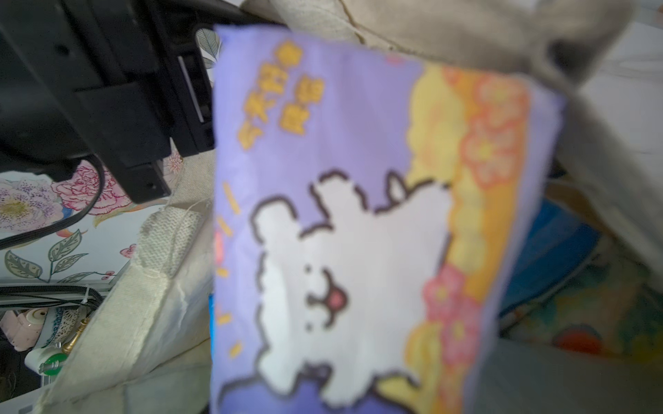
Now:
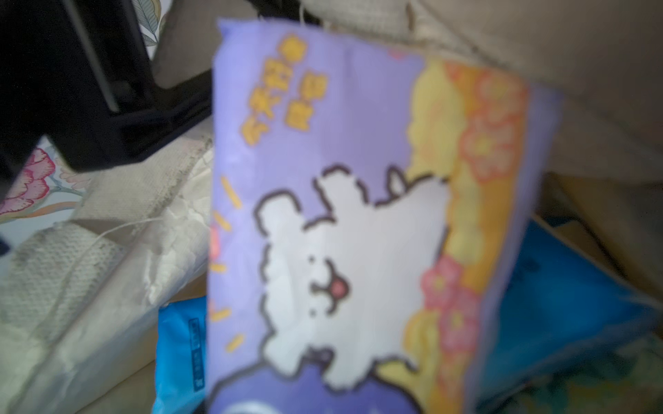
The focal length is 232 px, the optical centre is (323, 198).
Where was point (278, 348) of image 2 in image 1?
moved
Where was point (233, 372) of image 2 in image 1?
moved
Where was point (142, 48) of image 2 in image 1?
moved
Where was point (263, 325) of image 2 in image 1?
moved
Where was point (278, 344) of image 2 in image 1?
moved
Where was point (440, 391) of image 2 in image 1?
moved
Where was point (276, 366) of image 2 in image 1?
moved
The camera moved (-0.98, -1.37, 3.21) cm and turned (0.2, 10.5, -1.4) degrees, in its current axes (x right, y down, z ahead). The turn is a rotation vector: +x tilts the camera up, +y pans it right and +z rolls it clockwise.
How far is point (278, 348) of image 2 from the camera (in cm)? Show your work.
Match in image 1: it moved, so can't triangulate
Depth ≈ 5.2 cm
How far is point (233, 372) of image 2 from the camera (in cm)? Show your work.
Match in image 1: it moved, so can't triangulate
Depth ≈ 5.3 cm
